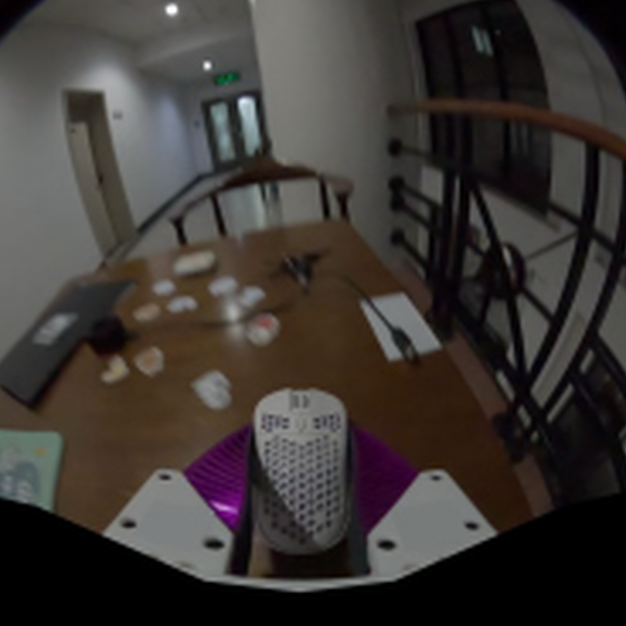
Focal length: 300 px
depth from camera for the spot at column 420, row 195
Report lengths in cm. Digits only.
117.2
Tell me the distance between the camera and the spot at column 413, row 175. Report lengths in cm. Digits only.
142.4
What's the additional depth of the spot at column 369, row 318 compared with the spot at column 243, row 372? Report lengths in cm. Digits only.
5.4
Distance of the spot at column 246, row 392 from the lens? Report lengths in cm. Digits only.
26.6
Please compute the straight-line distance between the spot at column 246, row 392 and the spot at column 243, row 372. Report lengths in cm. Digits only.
2.8
